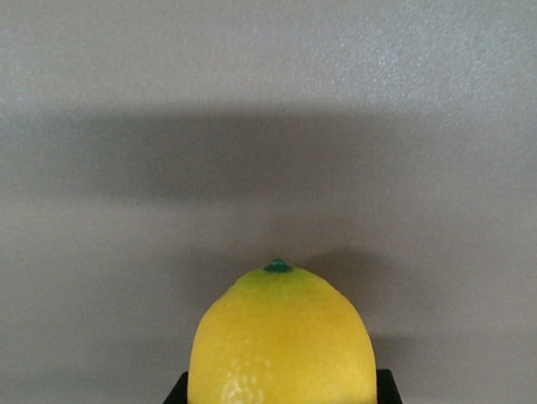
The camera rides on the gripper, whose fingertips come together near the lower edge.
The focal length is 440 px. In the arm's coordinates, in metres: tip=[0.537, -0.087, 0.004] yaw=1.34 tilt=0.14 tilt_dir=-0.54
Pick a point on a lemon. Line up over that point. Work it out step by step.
Lemon: at (280, 388)
Going straight down, the gripper lands at: (290, 365)
Gap right in the picture ≈ 0.004 m
Gap up in the picture ≈ 0.028 m (measured parallel to the ground, though from here the point appears below the landing spot)
Picture right, in the arm's axes = (cos(yaw), sin(yaw)) = (cos(1.34), sin(1.34)) = (0.229, 0.973)
Picture up, in the arm's axes = (-sin(yaw), cos(yaw)) = (-0.973, 0.229)
Move = gap right · picture right + gap up · picture up = 0.004 · (0.229, 0.973) + 0.028 · (-0.973, 0.229) = (-0.026, 0.010) m
Target = tip + move = (0.537, -0.087) + (-0.026, 0.010) = (0.511, -0.077) m
Length of the move = √((-0.026)² + 0.010²) = 0.028 m
Already lined up (within 0.02 m)? 0.028 ≥ 0.02, so no
